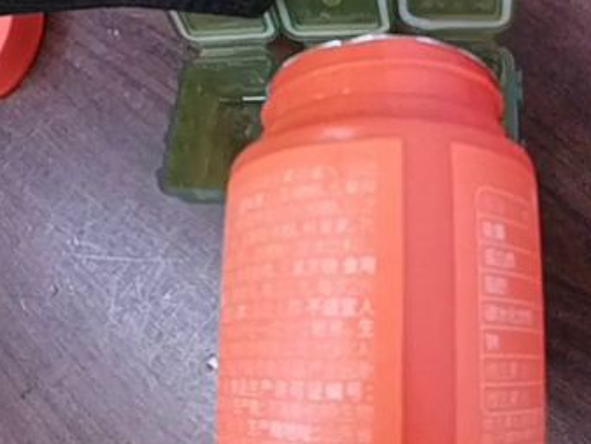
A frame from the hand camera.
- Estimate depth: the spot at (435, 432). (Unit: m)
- 0.068 m
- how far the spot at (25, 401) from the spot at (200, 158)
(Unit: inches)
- 5.0 in
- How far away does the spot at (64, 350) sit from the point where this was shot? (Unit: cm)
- 19.6 cm
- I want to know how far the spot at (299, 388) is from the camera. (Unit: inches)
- 2.9 in
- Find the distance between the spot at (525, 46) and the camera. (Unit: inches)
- 5.8 in
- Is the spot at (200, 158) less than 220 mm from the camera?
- Yes
